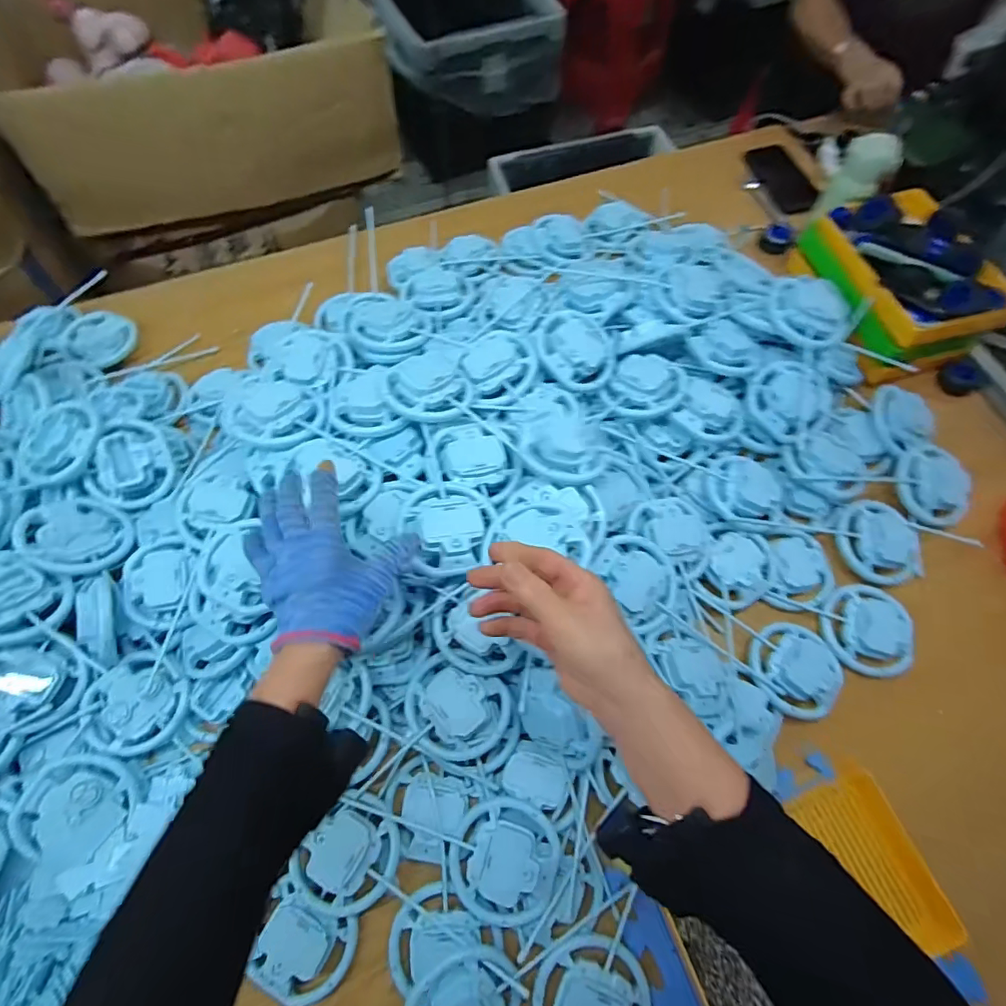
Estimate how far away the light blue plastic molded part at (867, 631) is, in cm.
59.0
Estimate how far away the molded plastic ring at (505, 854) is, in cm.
47.8
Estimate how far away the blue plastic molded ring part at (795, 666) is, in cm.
56.9
